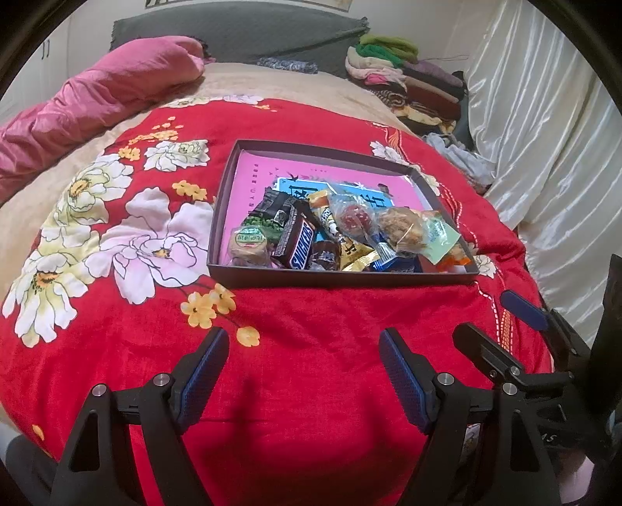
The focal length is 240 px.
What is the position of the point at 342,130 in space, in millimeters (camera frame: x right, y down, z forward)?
(83, -310, 482)

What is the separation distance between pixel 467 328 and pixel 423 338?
0.338 ft

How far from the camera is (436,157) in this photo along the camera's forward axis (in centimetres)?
54.2

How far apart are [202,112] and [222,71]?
2.995 ft

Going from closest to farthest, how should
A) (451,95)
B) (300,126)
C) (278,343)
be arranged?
(278,343)
(300,126)
(451,95)

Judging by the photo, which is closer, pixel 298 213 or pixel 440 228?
pixel 298 213

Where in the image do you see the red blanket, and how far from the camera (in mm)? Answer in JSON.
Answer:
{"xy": [311, 331], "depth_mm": 187}

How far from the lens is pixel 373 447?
0.142 metres

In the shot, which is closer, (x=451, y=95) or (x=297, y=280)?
(x=297, y=280)

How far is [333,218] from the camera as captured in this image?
23.0 cm

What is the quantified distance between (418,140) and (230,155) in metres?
0.623

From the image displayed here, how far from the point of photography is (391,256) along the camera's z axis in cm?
22.4

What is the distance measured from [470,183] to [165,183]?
1.548 meters

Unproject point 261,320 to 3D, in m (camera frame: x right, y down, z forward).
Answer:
(-0.034, 0.041, 0.179)

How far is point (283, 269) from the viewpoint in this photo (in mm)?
184

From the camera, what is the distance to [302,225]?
226mm

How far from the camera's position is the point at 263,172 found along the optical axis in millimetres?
304

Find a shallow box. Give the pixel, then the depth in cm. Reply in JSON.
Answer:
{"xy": [342, 278], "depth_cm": 20.0}

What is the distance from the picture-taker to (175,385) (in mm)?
69
